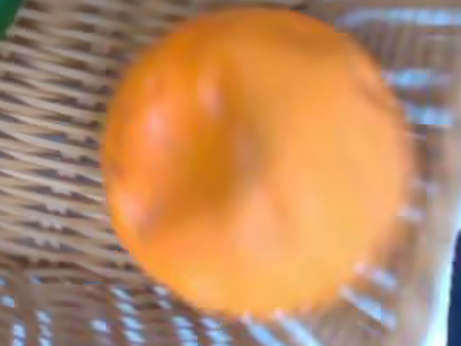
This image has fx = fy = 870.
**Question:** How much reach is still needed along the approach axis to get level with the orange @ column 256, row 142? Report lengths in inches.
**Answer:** The orange @ column 256, row 142: 3.0 inches.

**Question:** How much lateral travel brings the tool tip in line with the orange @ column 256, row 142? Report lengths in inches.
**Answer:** Approximately 1.3 inches to the right.

